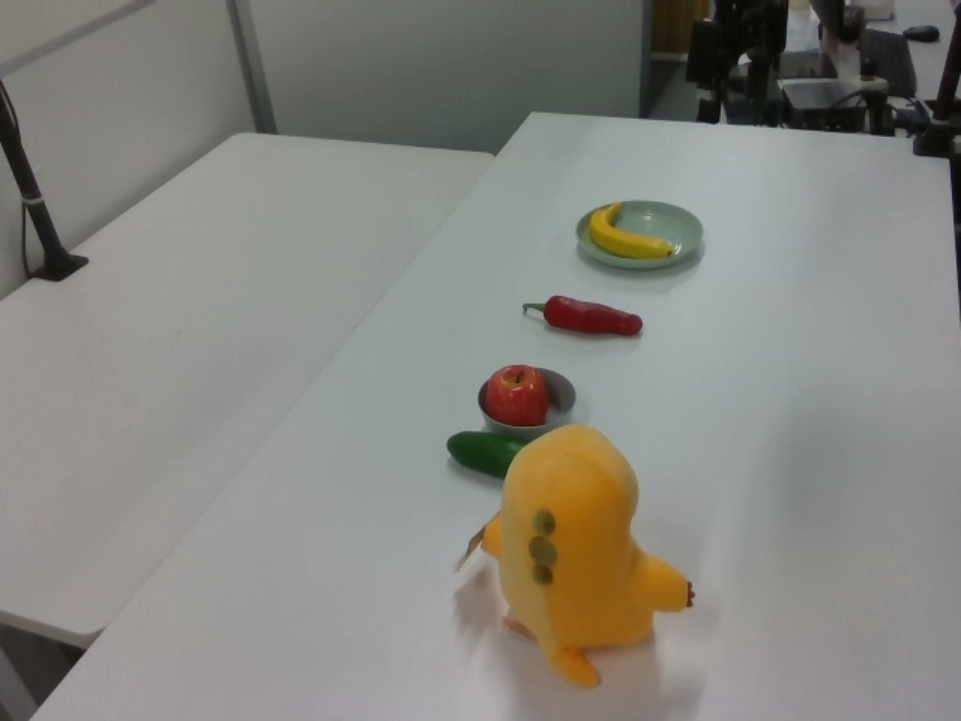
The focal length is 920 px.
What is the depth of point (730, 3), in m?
0.878
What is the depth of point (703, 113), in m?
0.930
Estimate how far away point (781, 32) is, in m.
0.958
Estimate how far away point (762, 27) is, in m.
0.913
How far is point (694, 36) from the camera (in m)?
0.884
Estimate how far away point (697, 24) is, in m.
0.881
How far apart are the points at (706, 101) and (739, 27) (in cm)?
7.5
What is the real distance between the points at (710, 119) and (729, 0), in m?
0.113
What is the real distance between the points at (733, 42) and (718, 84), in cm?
4.2
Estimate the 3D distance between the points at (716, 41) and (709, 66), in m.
0.024
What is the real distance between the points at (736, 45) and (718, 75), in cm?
3.3
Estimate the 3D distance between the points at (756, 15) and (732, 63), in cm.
5.9
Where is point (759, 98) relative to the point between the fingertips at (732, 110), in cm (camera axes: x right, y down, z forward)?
3.5, -1.8, 2.0
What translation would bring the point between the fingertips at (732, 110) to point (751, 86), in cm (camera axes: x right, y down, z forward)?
2.7, -3.1, 2.0
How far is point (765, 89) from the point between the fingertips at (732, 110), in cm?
4.8
